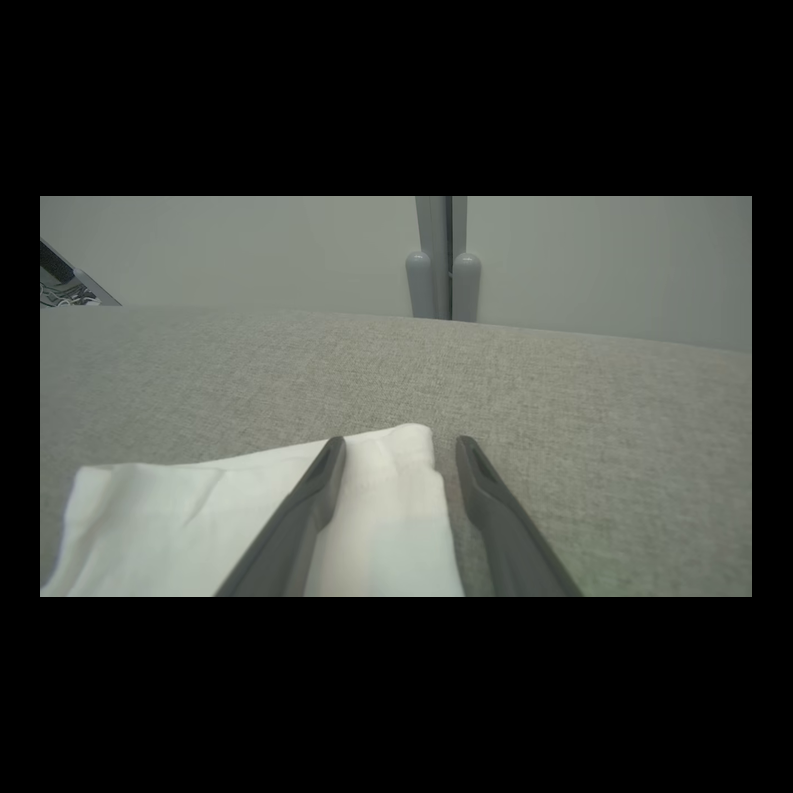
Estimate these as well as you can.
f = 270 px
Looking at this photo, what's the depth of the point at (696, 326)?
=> 334 mm or so.
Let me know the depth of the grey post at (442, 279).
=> Looks like 415 mm.
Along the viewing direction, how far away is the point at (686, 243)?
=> The camera is 274 mm from the point at (686, 243).
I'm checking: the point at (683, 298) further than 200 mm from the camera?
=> Yes
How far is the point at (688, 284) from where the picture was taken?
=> 303 mm, roughly.
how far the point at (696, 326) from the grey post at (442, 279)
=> Just about 341 mm.
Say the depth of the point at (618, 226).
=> The camera is 287 mm from the point at (618, 226).
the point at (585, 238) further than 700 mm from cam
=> No
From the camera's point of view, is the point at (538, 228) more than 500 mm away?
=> No
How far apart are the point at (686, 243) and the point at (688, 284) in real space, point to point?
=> Around 53 mm.
